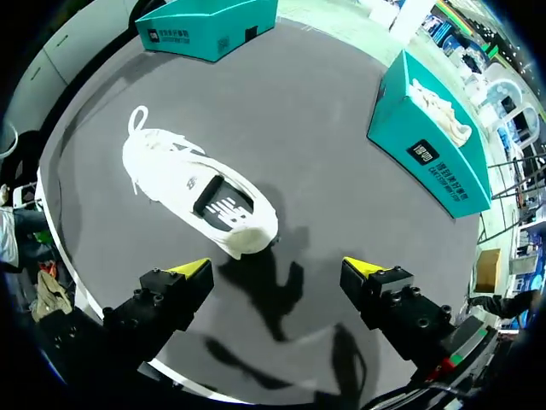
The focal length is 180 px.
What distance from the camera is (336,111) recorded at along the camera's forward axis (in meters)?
0.337

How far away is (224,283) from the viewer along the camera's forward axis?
24.0 cm

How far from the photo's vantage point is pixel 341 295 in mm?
254

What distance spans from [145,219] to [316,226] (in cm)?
28.4

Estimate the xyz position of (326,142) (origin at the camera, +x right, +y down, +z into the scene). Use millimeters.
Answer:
(91, -100, 314)

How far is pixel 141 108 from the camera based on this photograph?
11.45 inches

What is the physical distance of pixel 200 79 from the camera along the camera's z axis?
1.056 ft

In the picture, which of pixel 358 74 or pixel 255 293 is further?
pixel 358 74

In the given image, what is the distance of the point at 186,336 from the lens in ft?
0.678

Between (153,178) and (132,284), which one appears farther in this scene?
(132,284)

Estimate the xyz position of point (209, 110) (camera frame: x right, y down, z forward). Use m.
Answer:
(-0.130, -0.165, 0.304)

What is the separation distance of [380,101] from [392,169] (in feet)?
0.565

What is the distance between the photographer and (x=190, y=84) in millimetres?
317

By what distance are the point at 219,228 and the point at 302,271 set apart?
139mm

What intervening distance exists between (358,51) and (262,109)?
47.5 cm

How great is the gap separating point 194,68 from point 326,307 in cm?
57.6

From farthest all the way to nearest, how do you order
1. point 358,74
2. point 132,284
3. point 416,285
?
point 358,74 > point 416,285 > point 132,284

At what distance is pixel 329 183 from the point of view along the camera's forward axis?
0.296m

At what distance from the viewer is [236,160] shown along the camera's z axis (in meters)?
0.286

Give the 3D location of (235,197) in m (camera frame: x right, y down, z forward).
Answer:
(-0.055, 0.002, 0.232)

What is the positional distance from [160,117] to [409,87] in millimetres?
474

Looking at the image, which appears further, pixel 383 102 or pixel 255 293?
pixel 383 102

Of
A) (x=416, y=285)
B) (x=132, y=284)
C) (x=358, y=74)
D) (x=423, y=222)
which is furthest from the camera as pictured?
(x=358, y=74)
